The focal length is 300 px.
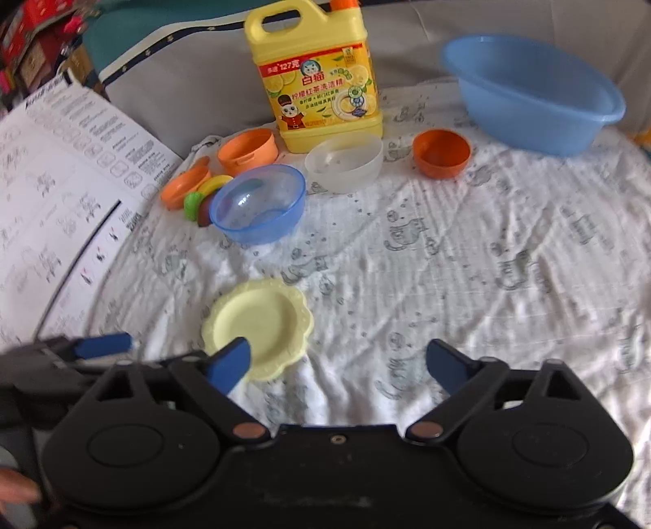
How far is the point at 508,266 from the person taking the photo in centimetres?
23.2

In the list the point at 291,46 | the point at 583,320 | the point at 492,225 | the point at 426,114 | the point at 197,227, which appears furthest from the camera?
the point at 426,114

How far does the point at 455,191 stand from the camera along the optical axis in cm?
30.1

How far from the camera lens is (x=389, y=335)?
223mm

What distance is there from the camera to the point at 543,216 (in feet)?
0.827

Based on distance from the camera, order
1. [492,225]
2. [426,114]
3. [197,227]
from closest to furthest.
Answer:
[492,225] → [197,227] → [426,114]

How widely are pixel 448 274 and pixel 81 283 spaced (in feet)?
1.721

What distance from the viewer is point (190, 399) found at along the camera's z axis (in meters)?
0.066

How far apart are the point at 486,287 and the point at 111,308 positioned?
1.459 ft

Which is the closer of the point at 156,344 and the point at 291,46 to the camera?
the point at 156,344

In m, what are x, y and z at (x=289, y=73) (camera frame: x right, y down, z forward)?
(-0.060, -0.247, 0.321)

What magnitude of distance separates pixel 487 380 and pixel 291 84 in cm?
38.6

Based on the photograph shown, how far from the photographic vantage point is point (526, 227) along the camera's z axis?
0.250 meters

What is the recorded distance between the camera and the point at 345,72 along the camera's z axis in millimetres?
316

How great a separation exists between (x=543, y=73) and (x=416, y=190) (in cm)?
35.7

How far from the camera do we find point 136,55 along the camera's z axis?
427mm

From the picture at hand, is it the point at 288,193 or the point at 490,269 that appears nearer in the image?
the point at 490,269

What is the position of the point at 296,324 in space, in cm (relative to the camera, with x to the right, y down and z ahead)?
(-3.3, 4.5, 24.1)

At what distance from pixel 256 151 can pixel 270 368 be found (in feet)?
0.983

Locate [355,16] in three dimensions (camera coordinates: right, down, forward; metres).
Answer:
(0.021, -0.297, 0.263)

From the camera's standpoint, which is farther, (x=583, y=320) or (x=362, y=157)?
(x=362, y=157)

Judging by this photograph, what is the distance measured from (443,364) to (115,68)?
83.7cm

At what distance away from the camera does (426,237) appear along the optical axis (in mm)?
274
